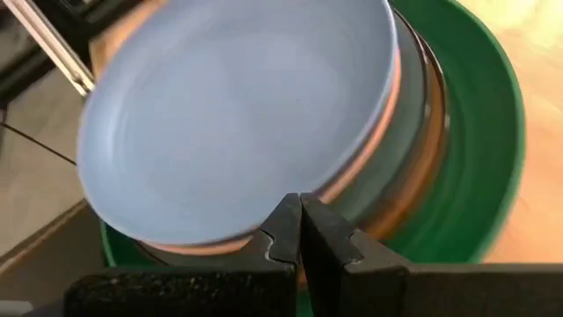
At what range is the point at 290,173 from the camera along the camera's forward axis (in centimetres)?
14.9

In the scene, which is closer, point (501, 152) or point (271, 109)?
point (501, 152)

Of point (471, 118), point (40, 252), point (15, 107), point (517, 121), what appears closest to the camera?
point (517, 121)

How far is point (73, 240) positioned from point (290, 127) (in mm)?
1709

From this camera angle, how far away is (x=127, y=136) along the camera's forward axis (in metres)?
0.194

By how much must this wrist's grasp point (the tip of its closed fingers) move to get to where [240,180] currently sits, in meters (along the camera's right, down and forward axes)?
(-0.032, -0.006, 0.048)

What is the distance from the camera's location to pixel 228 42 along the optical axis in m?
0.208

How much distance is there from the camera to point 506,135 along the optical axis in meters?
0.133

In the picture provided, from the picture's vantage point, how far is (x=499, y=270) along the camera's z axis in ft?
0.118

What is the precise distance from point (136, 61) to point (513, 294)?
24.0 cm

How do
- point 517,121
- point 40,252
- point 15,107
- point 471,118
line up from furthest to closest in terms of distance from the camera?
point 40,252 → point 15,107 → point 471,118 → point 517,121

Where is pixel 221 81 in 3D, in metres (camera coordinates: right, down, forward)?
(-0.040, -0.052, 0.196)

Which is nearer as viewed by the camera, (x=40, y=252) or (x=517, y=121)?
(x=517, y=121)

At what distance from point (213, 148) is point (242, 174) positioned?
30mm

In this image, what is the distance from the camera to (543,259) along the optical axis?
0.127m

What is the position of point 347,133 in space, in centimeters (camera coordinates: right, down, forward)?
(3.4, -1.2, 14.5)

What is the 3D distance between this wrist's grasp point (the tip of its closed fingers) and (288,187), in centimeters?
3.6

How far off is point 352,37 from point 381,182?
83 mm

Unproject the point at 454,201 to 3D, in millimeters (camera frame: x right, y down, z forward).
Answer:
(89, 22, 145)

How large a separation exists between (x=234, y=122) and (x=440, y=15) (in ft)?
0.462

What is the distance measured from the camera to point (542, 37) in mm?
171

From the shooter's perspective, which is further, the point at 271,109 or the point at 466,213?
the point at 271,109

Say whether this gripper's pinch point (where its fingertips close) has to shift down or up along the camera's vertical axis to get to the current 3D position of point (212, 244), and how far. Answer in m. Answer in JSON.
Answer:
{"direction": "down", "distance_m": 0.022}

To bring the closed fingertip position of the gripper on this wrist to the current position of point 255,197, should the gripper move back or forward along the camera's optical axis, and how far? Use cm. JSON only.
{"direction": "forward", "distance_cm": 3.9}

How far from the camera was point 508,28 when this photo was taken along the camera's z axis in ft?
0.595

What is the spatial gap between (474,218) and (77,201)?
1844mm

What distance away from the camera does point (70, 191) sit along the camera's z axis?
62.75 inches
